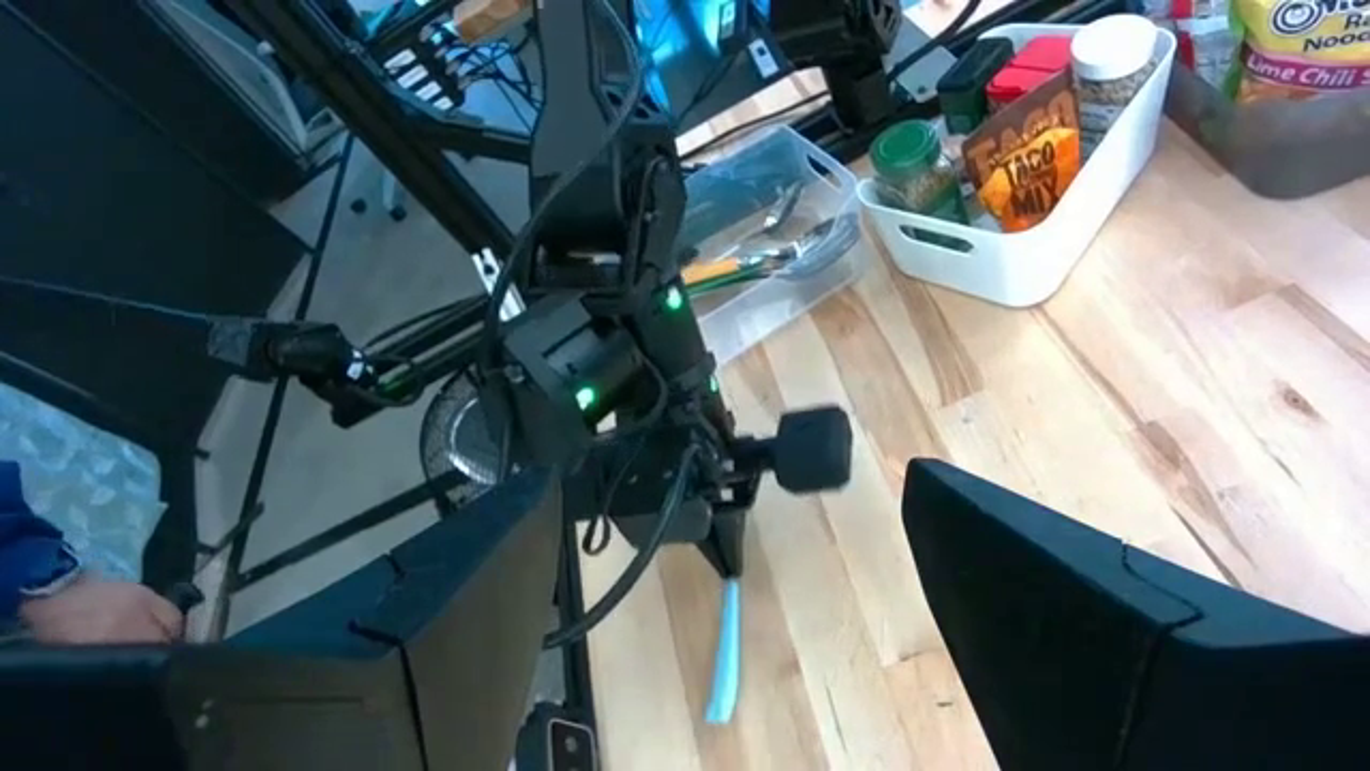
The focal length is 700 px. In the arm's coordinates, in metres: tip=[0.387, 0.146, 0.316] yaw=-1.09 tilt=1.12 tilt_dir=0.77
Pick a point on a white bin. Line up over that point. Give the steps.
White bin: at (1011, 268)
Where the gripper would land: below the image
Gap right in the image ≈ 0.070 m
Gap up in the image ≈ 0.286 m
Image right, in the arm's axes = (cos(yaw), sin(yaw)) = (cos(-1.09), sin(-1.09)) = (0.462, -0.887)
Image up, in the arm's axes = (-sin(yaw), cos(yaw)) = (0.887, 0.462)
Move = gap right * image right + gap up * image up = 0.070 * (0.462, -0.887) + 0.286 * (0.887, 0.462) = (0.286, 0.070) m
Target = tip + move = (0.387, 0.146) + (0.286, 0.070) = (0.673, 0.216) m
Length of the move = sqrt(0.286^2 + 0.070^2) = 0.294 m
Lined up before moving (within 0.02 m)? 0.294 >= 0.02, so no
